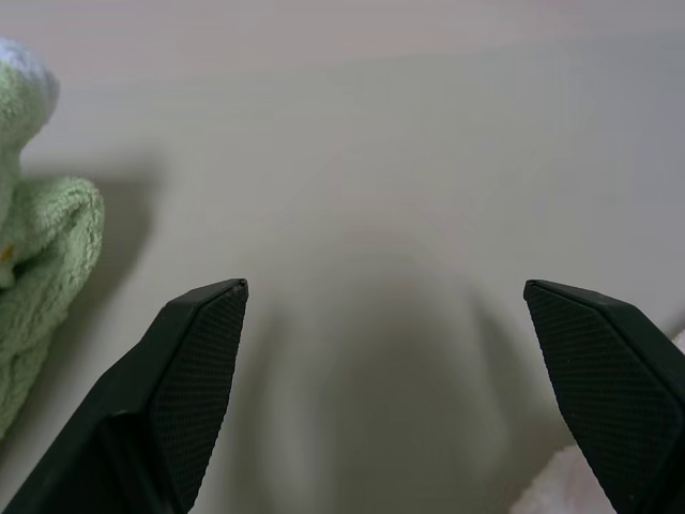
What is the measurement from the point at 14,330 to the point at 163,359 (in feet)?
0.301

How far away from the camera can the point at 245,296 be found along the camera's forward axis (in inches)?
4.11

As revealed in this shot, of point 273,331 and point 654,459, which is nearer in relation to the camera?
point 654,459

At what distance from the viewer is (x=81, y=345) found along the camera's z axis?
0.142m

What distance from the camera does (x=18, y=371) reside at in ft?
0.415

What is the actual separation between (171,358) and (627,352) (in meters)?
0.072

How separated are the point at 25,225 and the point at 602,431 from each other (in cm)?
15.8

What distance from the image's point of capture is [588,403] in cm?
7.8

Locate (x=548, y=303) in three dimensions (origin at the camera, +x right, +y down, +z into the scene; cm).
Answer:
(4.6, 1.0, 9.3)

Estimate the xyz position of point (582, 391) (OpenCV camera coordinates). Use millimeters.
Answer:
(46, 25, 80)

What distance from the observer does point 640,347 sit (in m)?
0.066

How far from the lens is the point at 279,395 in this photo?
13.5cm

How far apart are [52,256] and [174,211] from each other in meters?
0.053

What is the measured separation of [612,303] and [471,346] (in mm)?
75

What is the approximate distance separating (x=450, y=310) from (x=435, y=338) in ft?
0.044

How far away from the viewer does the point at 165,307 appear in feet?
0.257

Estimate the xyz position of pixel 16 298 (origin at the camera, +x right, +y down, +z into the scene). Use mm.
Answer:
(-99, 12, 126)

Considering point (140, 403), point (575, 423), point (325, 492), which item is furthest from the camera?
point (325, 492)

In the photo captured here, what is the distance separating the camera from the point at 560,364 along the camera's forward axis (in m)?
0.088

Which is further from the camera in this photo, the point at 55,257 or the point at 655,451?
the point at 55,257

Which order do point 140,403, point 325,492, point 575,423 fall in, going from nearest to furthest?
point 140,403, point 575,423, point 325,492

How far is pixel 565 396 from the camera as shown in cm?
8.6
